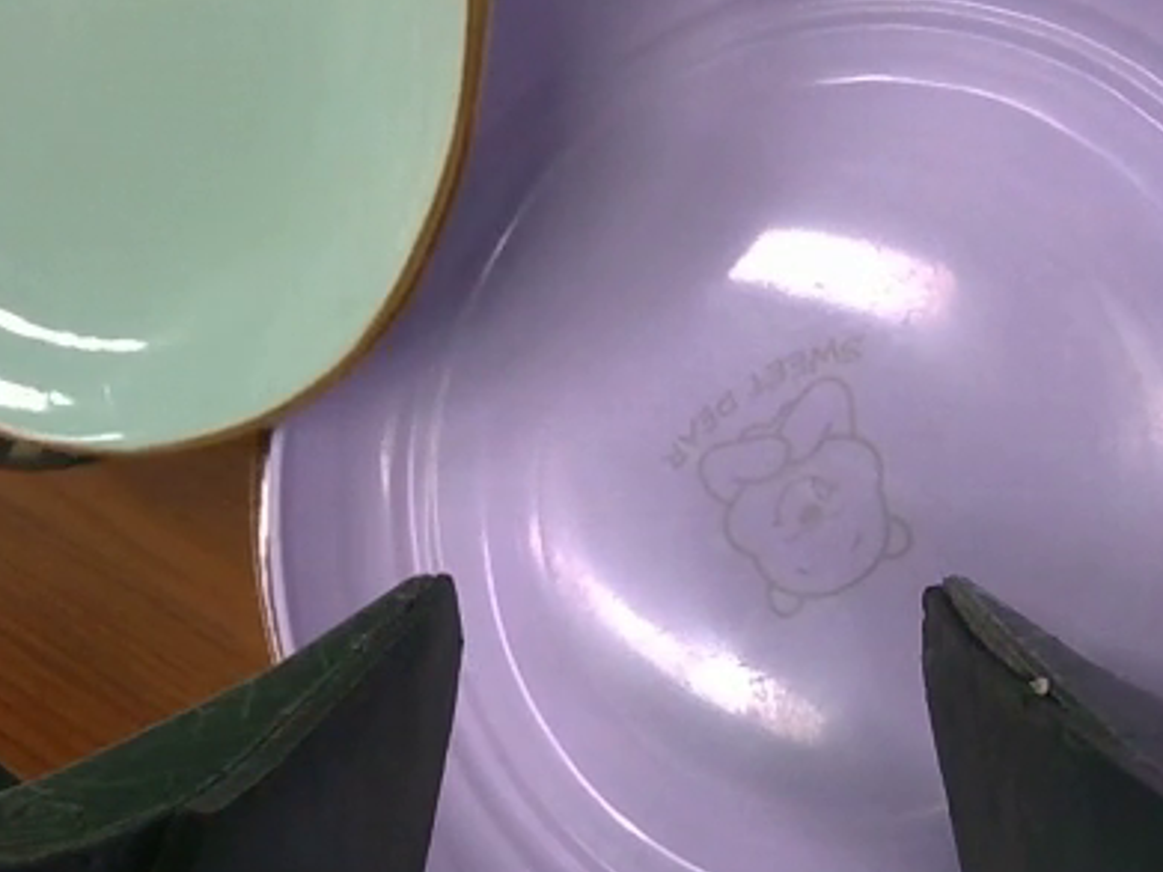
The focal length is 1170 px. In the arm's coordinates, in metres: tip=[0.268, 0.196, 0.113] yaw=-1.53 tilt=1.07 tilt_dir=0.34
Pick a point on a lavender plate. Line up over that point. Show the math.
Lavender plate: pixel (911, 474)
Going straight down, the gripper lands at: (833, 597)
Gap right in the image ≈ 0.014 m
Gap up in the image ≈ 0.020 m
Image right, in the arm's axes = (cos(yaw), sin(yaw)) = (cos(-1.53), sin(-1.53)) = (0.041, -0.999)
Image up, in the arm's axes = (-sin(yaw), cos(yaw)) = (0.999, 0.041)
Move = gap right * image right + gap up * image up = 0.014 * (0.041, -0.999) + 0.020 * (0.999, 0.041) = (0.021, -0.013) m
New position = tip + move = (0.268, 0.196) + (0.021, -0.013) = (0.289, 0.183) m
Distance to move = sqrt(0.021^2 + (-0.013)^2) = 0.025 m
Lined up before the move (within 0.02 m)? 0.025 >= 0.02, so no
